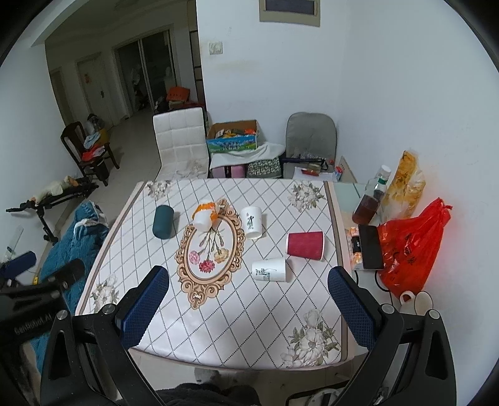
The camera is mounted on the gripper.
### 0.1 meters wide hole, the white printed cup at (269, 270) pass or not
yes

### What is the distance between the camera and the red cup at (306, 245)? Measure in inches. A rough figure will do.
Roughly 21 inches from the viewpoint.

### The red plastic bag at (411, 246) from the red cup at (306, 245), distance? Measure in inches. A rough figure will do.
The distance is about 13 inches.

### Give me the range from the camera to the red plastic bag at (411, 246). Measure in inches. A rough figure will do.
Approximately 16 inches.

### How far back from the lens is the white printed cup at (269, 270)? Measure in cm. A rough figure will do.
It's about 49 centimeters away.

